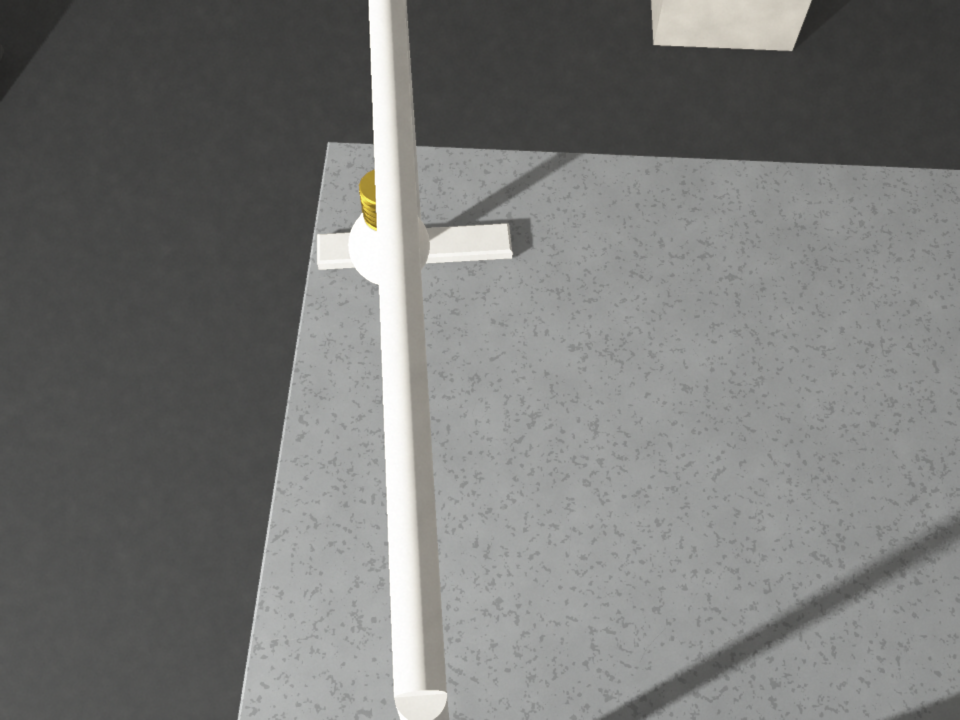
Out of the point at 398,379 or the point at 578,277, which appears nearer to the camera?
the point at 398,379

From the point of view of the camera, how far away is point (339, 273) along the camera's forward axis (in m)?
0.817

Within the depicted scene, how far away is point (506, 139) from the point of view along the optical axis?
2.107 metres

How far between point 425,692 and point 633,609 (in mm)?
461

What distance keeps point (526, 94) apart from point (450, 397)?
1.538 metres

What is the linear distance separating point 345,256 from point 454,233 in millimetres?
92

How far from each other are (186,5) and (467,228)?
1758mm

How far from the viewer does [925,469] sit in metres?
0.739

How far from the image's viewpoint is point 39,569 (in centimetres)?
164.9

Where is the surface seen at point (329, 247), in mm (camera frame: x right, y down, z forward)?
(-124, -93, 815)

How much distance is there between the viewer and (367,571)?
0.697 m

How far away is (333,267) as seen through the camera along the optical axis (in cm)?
81.5

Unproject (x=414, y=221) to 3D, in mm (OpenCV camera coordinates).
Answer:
(-21, -45, 320)

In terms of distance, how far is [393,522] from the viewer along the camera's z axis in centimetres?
27.0

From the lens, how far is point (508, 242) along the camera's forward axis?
2.687 feet

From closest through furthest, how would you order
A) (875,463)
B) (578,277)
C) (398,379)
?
(398,379) < (875,463) < (578,277)

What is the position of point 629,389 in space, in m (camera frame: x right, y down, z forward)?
(0.116, 0.023, 0.768)

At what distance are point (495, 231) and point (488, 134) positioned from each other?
1.342m

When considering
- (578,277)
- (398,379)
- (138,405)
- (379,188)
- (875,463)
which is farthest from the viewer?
(138,405)

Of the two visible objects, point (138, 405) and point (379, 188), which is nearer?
point (379, 188)

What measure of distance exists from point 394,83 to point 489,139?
180.2 centimetres

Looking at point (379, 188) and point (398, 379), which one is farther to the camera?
point (379, 188)

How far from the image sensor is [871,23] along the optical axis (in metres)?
2.286
